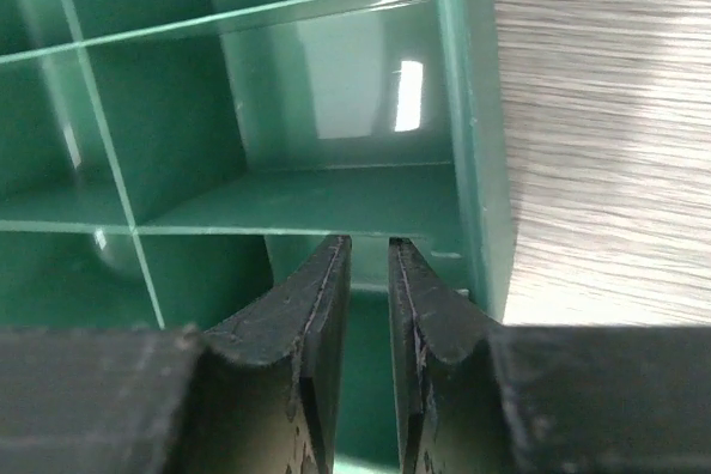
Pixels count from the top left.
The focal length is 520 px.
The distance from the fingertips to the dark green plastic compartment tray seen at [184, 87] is 10 cm.
